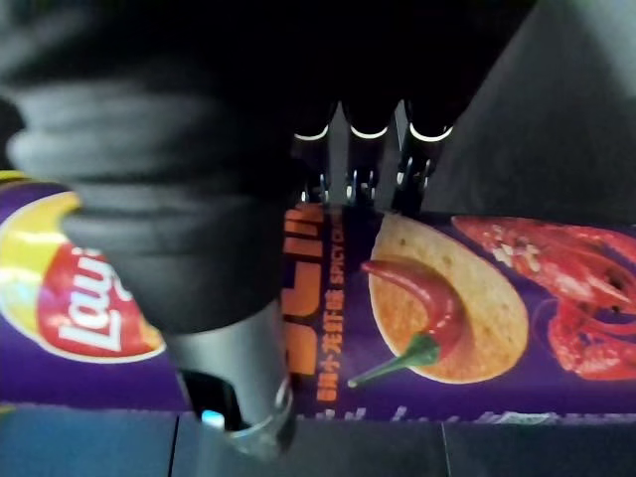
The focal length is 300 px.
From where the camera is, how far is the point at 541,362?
8.3cm

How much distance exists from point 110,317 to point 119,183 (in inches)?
1.99

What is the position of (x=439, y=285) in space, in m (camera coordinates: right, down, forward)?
(0.038, 0.010, 0.087)

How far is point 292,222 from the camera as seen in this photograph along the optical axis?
3.67 inches

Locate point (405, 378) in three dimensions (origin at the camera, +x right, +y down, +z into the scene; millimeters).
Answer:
(26, 35, 81)

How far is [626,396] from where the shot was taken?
8.4 centimetres

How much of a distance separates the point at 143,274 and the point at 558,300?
4.20 inches

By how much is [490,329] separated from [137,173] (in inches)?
3.61

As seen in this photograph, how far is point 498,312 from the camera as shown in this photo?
86 millimetres

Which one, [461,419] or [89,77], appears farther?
[461,419]

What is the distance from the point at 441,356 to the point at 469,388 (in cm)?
1.2

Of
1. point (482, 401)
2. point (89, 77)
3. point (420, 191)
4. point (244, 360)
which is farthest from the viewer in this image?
point (420, 191)

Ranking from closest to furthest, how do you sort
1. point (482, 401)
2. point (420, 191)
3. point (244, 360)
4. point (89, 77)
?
point (89, 77) < point (244, 360) < point (482, 401) < point (420, 191)

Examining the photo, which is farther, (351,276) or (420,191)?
(420,191)

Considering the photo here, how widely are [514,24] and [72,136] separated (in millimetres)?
82

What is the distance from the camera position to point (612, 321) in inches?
3.35

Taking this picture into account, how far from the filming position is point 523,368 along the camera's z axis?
0.083 m

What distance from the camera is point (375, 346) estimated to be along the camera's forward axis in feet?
0.267

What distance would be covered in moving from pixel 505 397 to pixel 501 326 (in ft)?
0.065

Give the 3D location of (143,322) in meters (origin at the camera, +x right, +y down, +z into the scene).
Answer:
(-0.044, 0.019, 0.080)

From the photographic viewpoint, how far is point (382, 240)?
0.093 meters

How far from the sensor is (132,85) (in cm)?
3.9

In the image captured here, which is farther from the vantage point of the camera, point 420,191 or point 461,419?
point 420,191
